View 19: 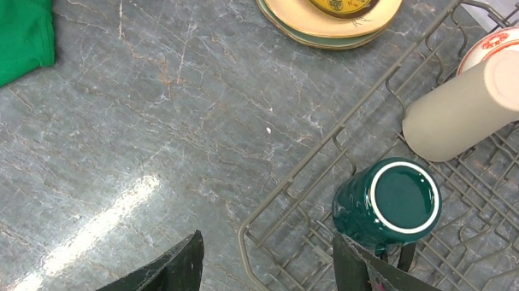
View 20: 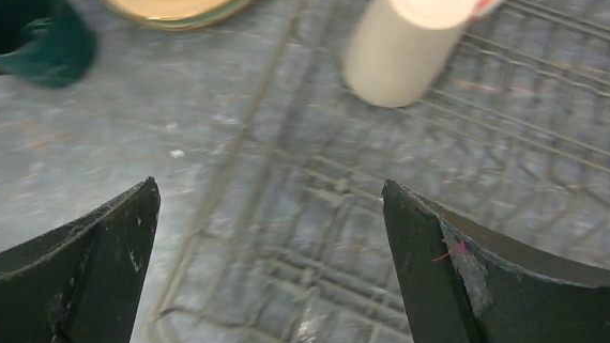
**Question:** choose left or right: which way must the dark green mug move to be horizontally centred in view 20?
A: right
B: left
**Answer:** A

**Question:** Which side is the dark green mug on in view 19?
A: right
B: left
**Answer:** A

